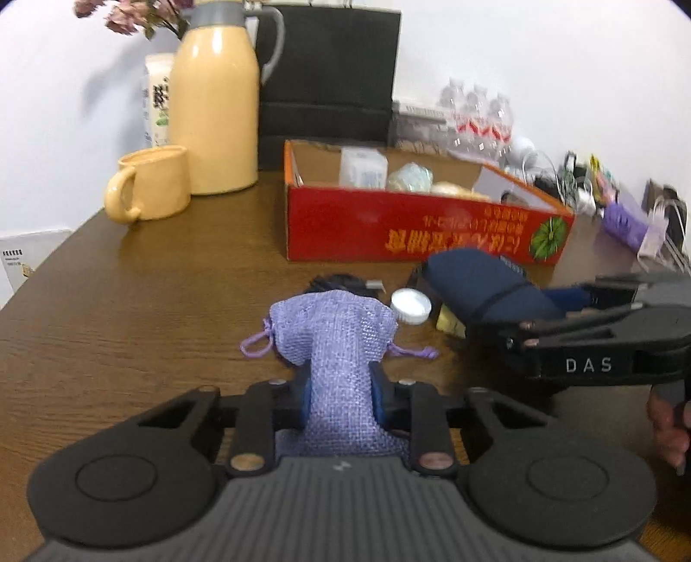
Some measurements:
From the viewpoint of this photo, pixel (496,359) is 0.21 m away.
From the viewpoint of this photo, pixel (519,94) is 0.61 m away.
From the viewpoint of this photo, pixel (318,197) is 0.25 m away.
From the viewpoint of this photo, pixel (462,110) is 0.60 m away.
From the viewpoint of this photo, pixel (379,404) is 0.10 m away.
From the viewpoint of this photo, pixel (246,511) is 0.04 m away.
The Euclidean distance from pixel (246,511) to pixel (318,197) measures 0.24 m.
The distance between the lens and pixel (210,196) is 0.42 m.
